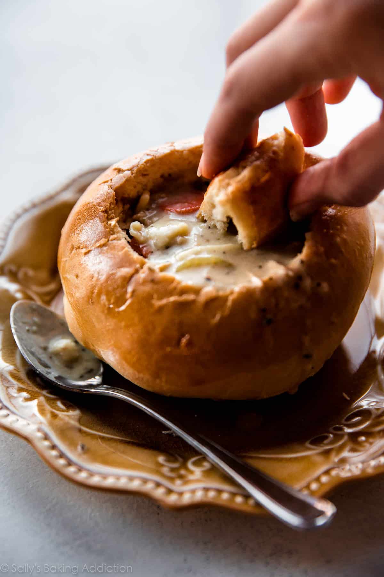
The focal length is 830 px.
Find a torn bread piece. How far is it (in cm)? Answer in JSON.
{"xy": [256, 190], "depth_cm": 34.9}
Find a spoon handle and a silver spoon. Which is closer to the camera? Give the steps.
Spoon handle: at (238, 470), depth ≈ 32.9 cm
Silver spoon: at (86, 377), depth ≈ 38.7 cm
Comparison: 32.9 < 38.7
Answer: spoon handle
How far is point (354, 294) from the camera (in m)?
0.36
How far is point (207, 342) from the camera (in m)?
0.34
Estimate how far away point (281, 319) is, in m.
0.34
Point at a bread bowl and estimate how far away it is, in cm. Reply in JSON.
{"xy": [203, 310], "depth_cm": 34.1}
